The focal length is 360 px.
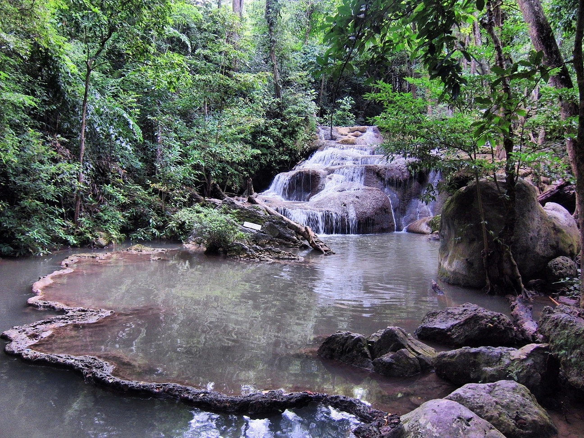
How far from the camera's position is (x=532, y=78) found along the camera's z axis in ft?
6.22

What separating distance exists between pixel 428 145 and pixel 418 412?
4.33m

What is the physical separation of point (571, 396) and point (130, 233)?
10815mm

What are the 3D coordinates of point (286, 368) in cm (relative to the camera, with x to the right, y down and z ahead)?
(-5, 131, 314)

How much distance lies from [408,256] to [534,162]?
4.25 m

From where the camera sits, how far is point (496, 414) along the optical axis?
2.24m

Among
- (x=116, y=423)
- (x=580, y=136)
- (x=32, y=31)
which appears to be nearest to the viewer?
(x=116, y=423)

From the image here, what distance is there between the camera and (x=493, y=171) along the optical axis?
17.0ft

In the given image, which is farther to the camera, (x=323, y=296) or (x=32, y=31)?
(x=32, y=31)

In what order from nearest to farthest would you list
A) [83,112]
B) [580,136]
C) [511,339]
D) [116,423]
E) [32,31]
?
[116,423]
[580,136]
[511,339]
[32,31]
[83,112]

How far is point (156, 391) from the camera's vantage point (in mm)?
2633

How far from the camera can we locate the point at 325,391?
281 cm

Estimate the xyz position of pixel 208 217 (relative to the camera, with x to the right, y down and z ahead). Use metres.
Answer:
(-2.07, -0.04, 8.94)

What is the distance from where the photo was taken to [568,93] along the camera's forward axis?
14.8 feet

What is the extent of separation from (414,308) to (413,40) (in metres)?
3.64

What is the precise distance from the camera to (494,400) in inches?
91.4

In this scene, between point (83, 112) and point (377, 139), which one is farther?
point (377, 139)

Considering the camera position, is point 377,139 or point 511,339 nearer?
point 511,339

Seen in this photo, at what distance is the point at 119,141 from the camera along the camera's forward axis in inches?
436

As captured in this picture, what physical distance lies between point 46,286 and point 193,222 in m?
4.17

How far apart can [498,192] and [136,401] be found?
5.75 m

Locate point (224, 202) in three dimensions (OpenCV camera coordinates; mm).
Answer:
(-2164, -543, 11578)

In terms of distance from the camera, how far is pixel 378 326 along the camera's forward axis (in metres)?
4.21
